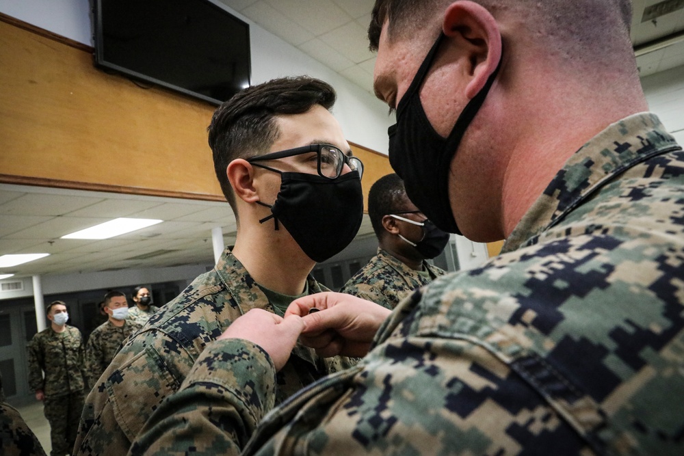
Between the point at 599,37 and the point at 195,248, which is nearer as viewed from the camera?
the point at 599,37

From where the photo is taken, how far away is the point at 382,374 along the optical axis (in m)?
0.40

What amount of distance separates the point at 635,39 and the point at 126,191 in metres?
6.94

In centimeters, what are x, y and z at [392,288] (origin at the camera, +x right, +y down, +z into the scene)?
(31, 37, 252)

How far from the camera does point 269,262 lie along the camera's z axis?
55.5 inches

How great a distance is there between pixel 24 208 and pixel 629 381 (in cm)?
433

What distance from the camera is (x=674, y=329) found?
0.34m

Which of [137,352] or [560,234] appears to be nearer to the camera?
[560,234]

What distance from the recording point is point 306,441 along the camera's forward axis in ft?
1.32

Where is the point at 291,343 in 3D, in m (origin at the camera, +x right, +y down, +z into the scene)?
(-0.11, 0.26, 0.93)

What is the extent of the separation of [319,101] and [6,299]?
1138 centimetres

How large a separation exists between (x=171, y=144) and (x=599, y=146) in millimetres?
3612

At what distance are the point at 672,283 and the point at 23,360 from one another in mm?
12847

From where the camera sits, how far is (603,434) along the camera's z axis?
0.31m

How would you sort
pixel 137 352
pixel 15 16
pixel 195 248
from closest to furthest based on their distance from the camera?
pixel 137 352
pixel 15 16
pixel 195 248

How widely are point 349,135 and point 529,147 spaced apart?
5287mm

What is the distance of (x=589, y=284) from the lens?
1.23ft

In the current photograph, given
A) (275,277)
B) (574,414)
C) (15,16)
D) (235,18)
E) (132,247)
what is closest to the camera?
(574,414)

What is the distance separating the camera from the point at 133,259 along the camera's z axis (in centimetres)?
927

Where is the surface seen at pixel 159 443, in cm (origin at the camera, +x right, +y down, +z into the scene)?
(-31, 37, 71)

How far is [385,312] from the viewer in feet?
3.66

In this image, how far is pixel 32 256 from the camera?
6570mm
